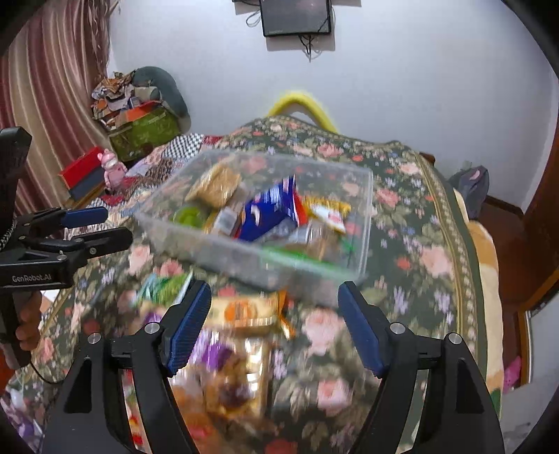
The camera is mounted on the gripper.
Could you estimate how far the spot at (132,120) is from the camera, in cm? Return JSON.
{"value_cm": 108.8}
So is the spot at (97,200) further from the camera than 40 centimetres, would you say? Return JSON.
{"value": true}
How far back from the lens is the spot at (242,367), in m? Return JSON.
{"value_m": 0.142}
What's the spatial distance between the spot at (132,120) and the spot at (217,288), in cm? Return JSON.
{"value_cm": 147.8}
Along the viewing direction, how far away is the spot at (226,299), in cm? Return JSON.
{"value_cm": 19.6}
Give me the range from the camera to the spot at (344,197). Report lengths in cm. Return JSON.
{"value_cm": 27.9}
